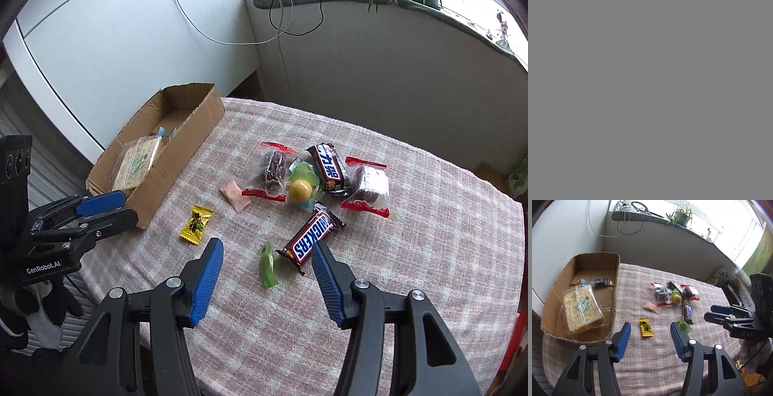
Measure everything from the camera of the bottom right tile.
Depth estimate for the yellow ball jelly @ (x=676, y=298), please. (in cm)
~27.2 centimeters

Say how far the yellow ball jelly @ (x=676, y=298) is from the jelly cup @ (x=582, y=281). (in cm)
~28.2 centimeters

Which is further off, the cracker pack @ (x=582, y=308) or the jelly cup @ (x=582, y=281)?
the jelly cup

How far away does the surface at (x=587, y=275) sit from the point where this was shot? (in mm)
~244 millimeters

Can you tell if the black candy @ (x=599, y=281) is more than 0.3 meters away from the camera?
no

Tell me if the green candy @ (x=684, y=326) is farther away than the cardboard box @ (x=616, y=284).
yes

